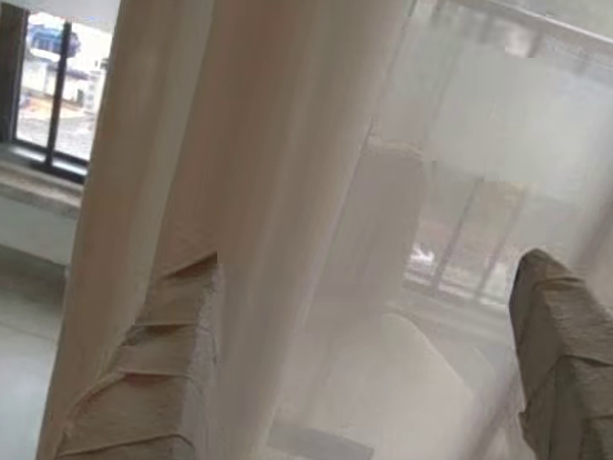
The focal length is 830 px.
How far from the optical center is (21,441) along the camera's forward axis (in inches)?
69.42

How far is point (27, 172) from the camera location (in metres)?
2.24

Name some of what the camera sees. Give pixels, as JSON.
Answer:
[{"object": "see-through white sheer curtain", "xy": [248, 44]}]

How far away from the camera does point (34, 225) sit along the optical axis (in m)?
2.24

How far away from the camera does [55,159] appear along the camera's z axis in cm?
228.2

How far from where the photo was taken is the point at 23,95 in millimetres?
2245
